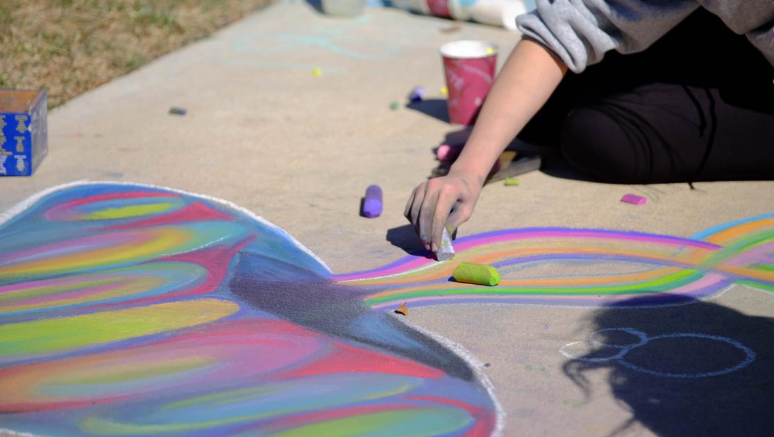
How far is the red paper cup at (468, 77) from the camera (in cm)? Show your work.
Edges: (468, 40), (468, 125)
Real size ≈ 30.9 cm
Size in pixels = 125 - 40 = 85 px
Focal length ≈ 870 px
Depth = focal length × real size / size in pixels = 870 × 30.9 / 85 = 316.3 cm
